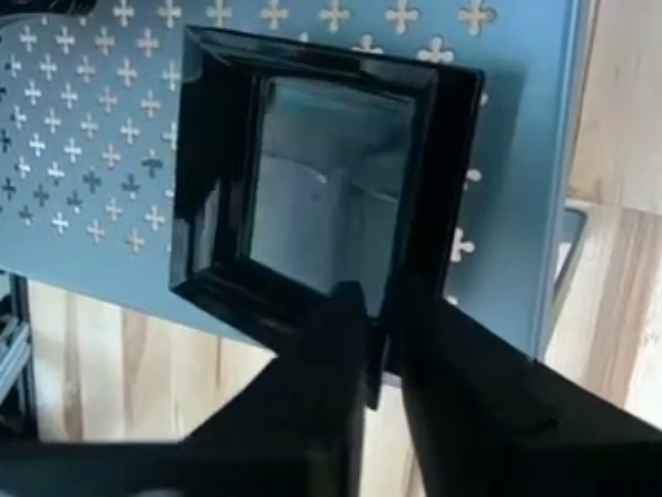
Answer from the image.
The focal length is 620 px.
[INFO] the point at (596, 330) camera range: 11 inches.
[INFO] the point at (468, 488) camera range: 3 inches.
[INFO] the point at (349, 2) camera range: 5 inches.
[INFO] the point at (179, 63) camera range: 6 inches.
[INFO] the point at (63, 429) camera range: 20 inches.
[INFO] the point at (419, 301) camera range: 4 inches.
